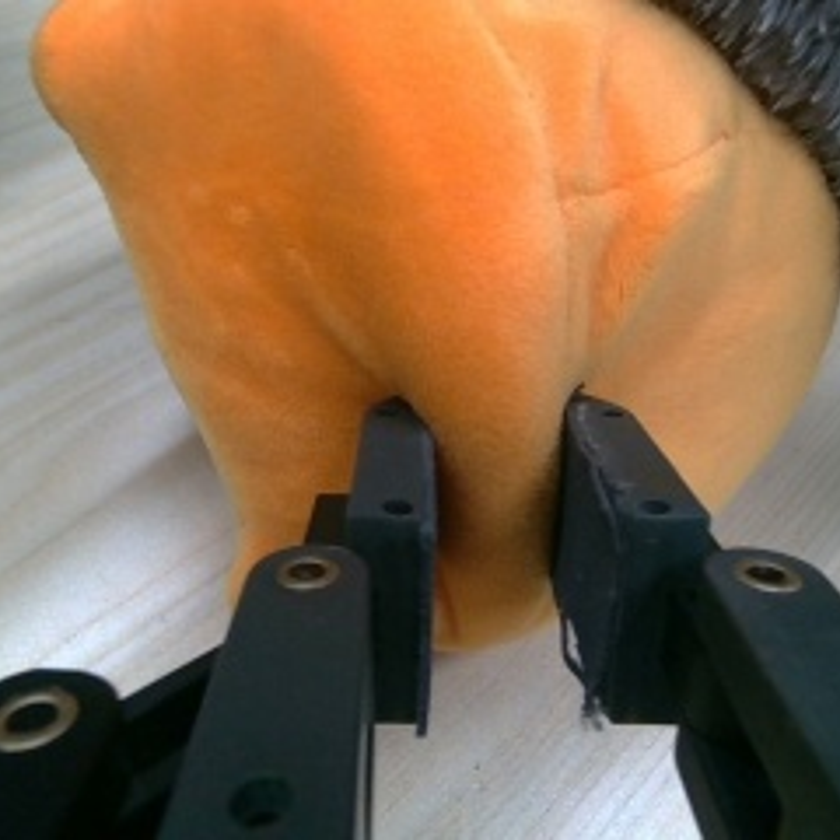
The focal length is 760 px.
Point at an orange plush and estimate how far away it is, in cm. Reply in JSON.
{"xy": [470, 204], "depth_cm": 9.7}
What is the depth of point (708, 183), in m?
0.108
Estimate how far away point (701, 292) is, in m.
0.118
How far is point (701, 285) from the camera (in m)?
0.118
